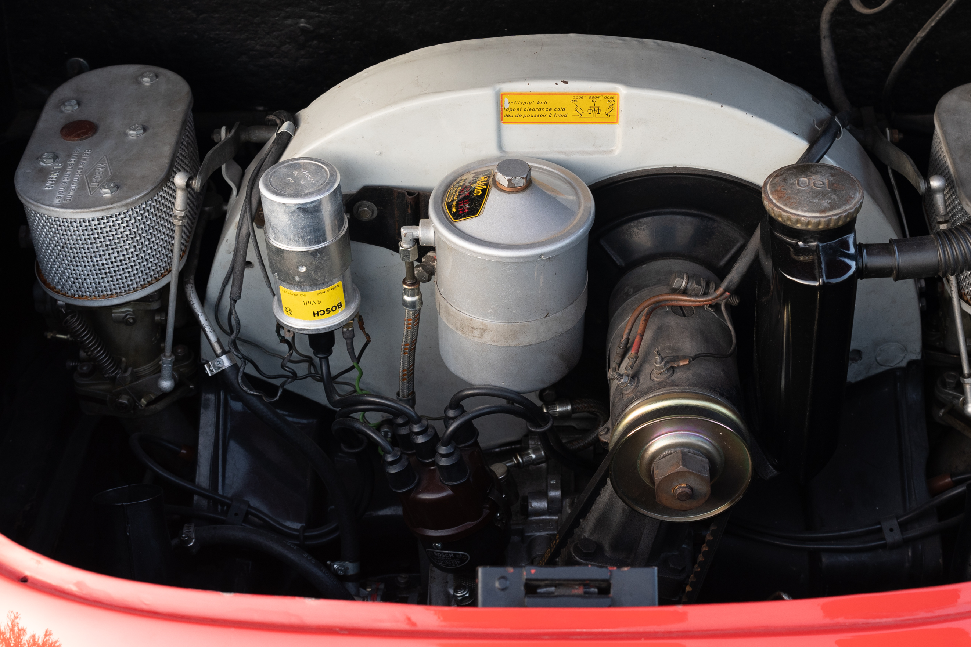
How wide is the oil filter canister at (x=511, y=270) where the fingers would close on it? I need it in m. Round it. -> To fit around the oil filter canister at (x=511, y=270), the fingers should spread 0.11 m.
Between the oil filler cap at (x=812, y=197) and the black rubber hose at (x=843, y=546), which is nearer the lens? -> In the depth comparison of the black rubber hose at (x=843, y=546) and the oil filler cap at (x=812, y=197), the closer one is the oil filler cap.
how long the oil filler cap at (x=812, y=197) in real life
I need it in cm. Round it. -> At full length, the oil filler cap at (x=812, y=197) measures close to 7 cm.
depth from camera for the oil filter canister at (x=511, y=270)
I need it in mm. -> The distance between the lens and the oil filter canister at (x=511, y=270) is 1145 mm.
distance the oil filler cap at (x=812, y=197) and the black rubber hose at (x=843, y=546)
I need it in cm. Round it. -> The vector from the oil filler cap at (x=812, y=197) to the black rubber hose at (x=843, y=546) has a length of 33 cm.
